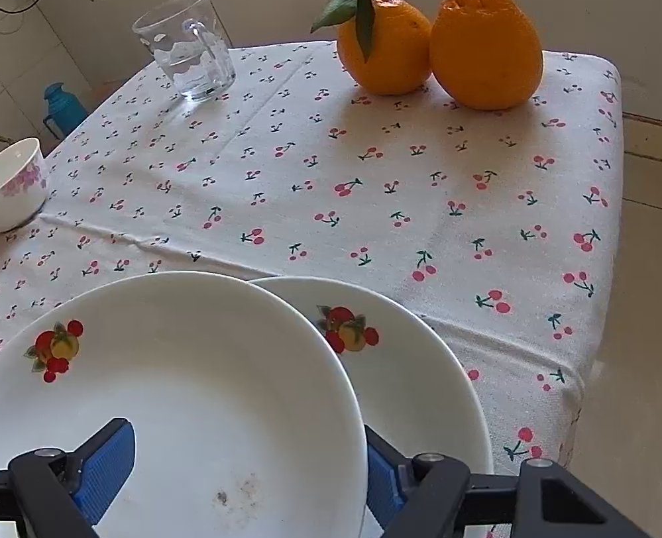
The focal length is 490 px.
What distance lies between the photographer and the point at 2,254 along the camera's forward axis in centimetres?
39.1

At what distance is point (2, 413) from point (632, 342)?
878mm

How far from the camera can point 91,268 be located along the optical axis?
1.086ft

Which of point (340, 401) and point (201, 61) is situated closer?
point (340, 401)

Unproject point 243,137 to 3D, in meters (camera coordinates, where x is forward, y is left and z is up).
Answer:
(0.388, 0.068, 0.108)

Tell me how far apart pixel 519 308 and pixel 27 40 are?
79.12 inches

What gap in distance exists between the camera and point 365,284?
0.839 ft

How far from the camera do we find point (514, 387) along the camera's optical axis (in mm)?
197

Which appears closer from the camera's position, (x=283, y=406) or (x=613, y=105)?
(x=283, y=406)

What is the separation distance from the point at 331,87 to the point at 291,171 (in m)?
0.12

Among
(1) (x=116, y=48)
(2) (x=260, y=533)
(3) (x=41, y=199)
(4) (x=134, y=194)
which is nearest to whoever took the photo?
(2) (x=260, y=533)

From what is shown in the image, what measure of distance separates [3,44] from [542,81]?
1895mm

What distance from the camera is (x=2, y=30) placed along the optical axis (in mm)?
1412

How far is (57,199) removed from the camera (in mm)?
424

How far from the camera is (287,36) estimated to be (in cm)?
126.6

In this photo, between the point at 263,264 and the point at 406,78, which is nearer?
the point at 263,264

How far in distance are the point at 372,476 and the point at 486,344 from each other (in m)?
0.12

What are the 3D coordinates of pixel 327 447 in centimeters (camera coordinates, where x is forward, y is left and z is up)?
(12.8, 0.0, -4.8)

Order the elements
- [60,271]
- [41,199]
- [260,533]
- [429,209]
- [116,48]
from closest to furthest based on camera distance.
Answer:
[260,533] < [429,209] < [60,271] < [41,199] < [116,48]

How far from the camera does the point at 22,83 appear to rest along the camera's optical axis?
1554 millimetres

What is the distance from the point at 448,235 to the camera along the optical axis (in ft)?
0.86

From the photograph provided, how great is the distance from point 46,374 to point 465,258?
20.5 centimetres

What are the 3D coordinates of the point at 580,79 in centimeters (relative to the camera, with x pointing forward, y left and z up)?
(32.7, -19.7, 14.8)
